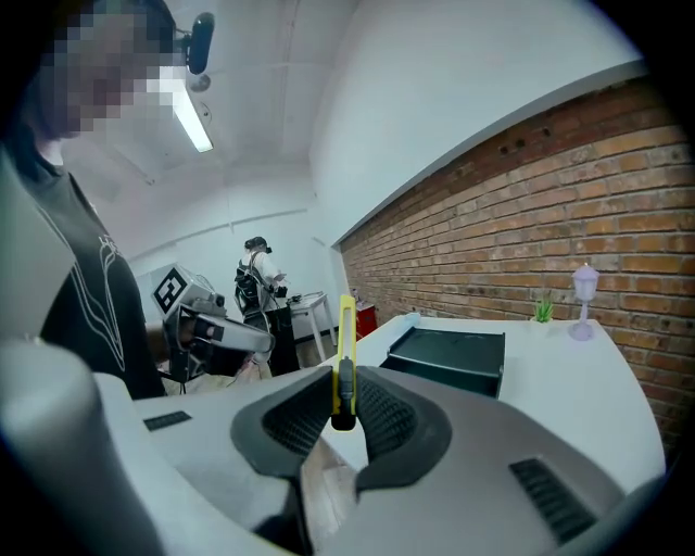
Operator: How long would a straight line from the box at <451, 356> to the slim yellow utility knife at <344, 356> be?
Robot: It's about 28 cm.
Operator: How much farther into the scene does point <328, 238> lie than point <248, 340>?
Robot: 221 cm farther.
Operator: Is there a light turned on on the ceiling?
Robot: Yes, it is on.
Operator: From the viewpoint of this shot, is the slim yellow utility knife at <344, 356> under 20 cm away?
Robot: yes
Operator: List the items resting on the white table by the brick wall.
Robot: Dark tray, small green plant, pale purple lantern
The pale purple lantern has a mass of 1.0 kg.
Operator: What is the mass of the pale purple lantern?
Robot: 1.0 kg
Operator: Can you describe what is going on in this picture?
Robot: A gripper holds a slim yellow and black tool in front of a white table with a dark tray, a small green plant and a pale purple lantern on it. A person in a dark top stands on the left with another gripper device, and someone else wearing a backpack stands further back. The room has white walls and a brick wall on the right.
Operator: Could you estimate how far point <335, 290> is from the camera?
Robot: Close to 261 cm.
